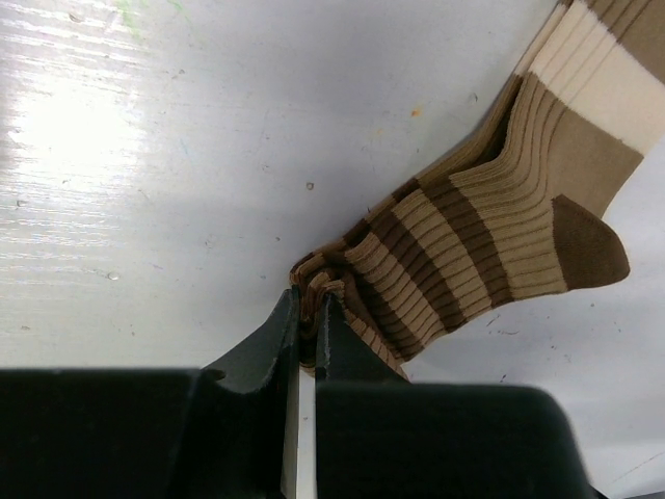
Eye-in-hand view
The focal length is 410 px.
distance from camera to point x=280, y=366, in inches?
about 3.2 inches

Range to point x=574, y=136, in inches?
about 5.9 inches

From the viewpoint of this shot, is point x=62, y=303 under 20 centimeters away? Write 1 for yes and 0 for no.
1

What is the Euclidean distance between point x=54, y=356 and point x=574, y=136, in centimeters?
about 21.2 centimeters

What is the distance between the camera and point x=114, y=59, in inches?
about 4.2 inches

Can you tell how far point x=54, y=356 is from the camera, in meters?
about 0.152 meters

